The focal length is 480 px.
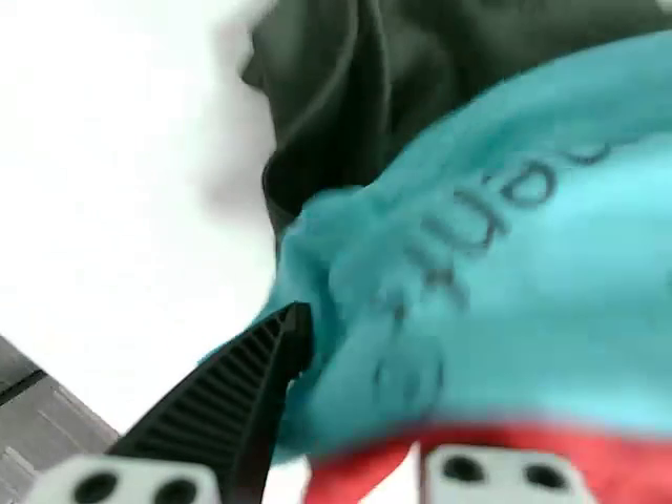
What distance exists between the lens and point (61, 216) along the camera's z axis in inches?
8.04

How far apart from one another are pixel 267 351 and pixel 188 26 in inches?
5.06

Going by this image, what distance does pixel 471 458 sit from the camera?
7.6 cm

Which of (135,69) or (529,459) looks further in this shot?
(135,69)

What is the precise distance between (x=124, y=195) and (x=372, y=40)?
0.383 ft

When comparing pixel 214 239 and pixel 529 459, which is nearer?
pixel 529 459

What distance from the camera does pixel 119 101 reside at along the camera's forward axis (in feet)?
0.609

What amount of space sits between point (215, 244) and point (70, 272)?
68 millimetres

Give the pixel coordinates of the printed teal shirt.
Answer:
[504,273]

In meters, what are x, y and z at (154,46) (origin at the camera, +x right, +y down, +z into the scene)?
(-0.063, -0.074, 0.178)

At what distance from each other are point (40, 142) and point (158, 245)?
0.199 feet

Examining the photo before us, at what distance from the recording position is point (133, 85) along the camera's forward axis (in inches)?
7.21

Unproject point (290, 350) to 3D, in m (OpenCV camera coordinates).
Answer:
(-0.009, 0.026, 0.117)

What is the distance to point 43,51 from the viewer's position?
181mm

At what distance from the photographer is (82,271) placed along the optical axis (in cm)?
21.3

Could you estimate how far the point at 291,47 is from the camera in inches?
6.86

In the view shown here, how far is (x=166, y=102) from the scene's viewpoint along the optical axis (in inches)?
7.28
